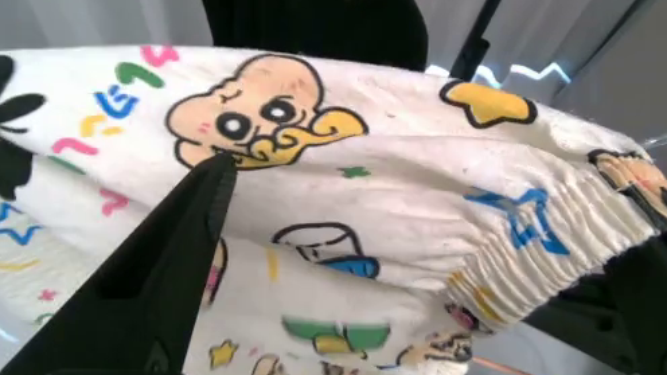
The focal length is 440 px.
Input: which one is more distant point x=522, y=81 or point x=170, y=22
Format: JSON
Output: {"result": "point x=522, y=81"}
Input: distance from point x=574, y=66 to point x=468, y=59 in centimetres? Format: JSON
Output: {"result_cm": 126}
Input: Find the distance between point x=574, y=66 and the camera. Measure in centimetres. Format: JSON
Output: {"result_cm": 169}
